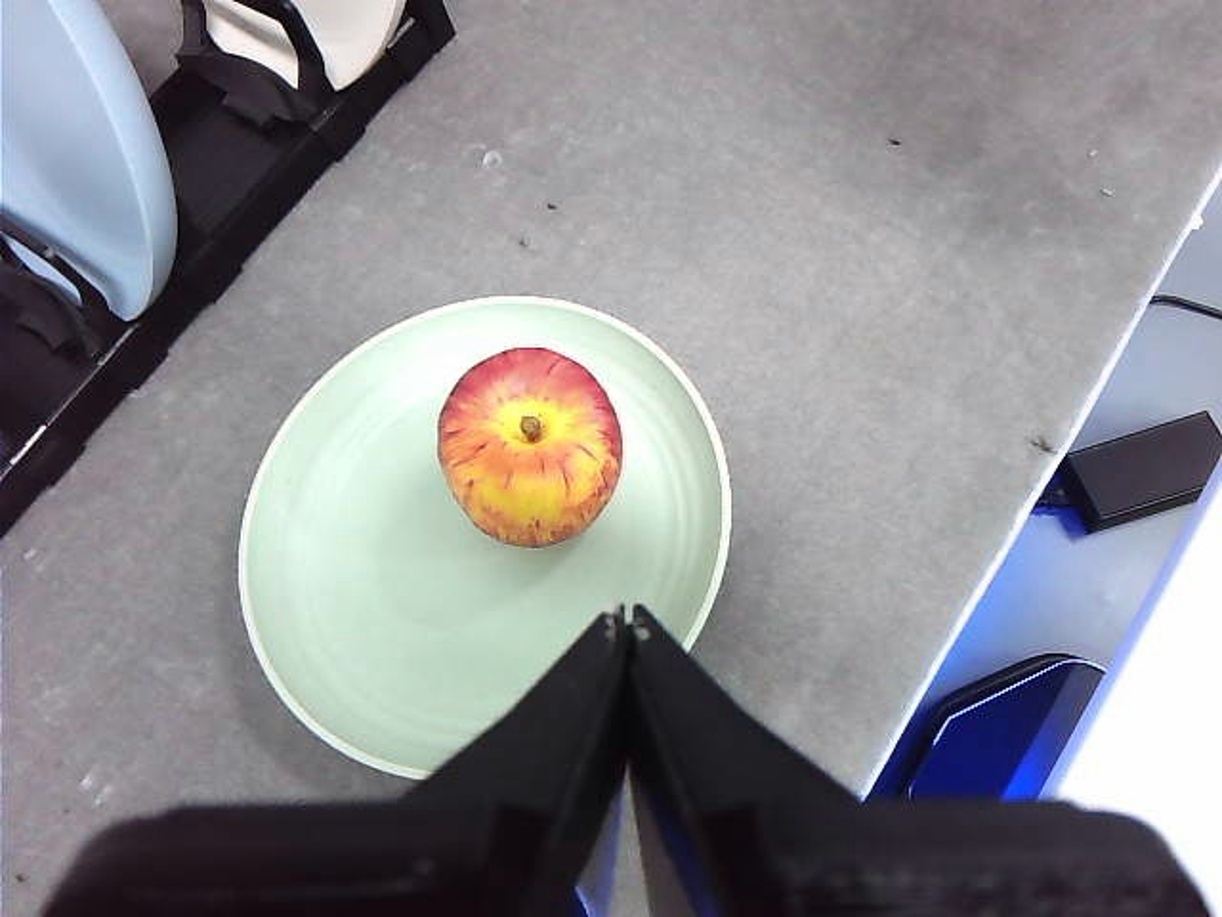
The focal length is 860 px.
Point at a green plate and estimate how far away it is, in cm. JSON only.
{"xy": [401, 629], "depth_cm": 35.5}
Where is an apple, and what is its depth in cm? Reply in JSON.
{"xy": [527, 425], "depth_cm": 29.9}
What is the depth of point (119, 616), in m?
0.382
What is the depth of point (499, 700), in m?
0.336
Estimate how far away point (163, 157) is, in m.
0.345
